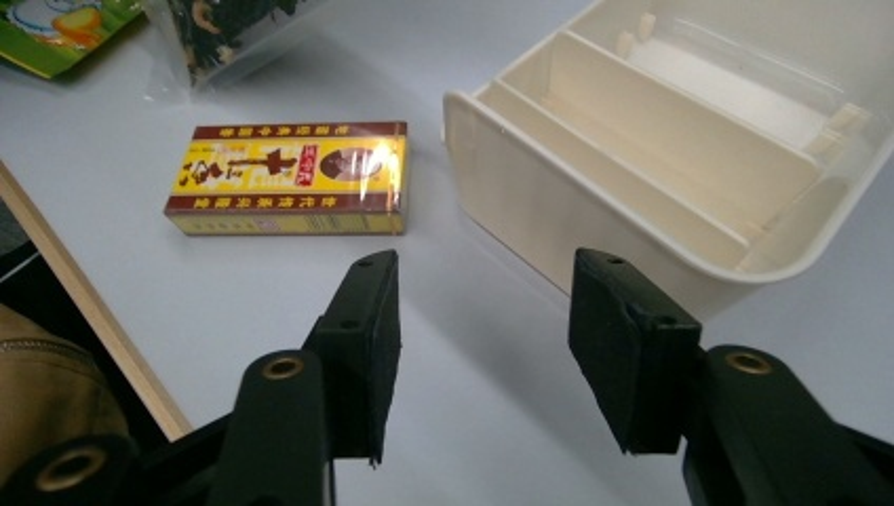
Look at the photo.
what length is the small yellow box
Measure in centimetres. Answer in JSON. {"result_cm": 12.1}
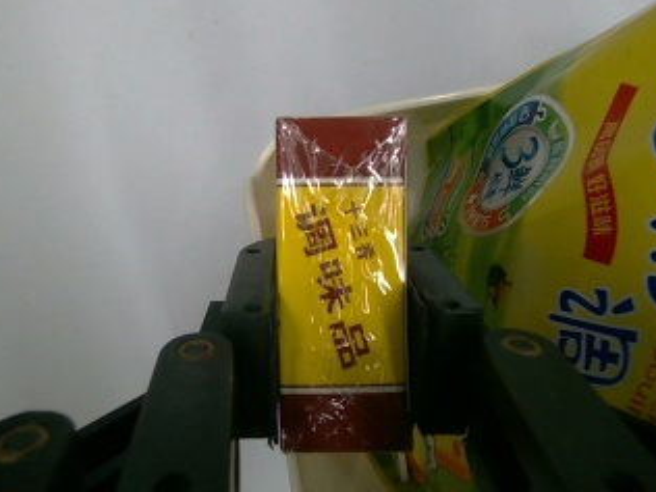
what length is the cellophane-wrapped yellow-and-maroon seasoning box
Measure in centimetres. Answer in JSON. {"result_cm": 6.2}
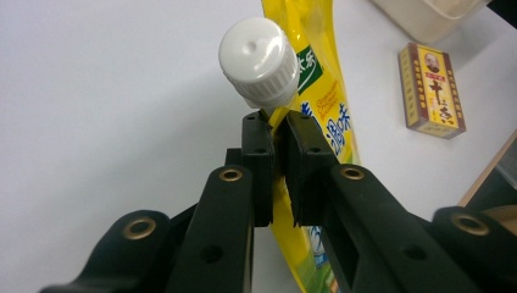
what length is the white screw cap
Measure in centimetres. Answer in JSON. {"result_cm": 3.5}
